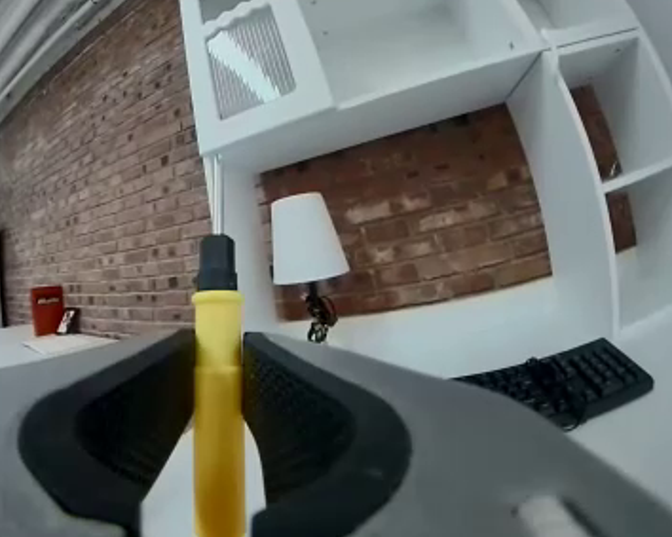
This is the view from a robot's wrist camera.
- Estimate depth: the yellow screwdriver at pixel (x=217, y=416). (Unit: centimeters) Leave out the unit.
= 10.7
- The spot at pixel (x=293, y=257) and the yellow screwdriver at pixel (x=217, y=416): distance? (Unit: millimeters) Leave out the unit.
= 474
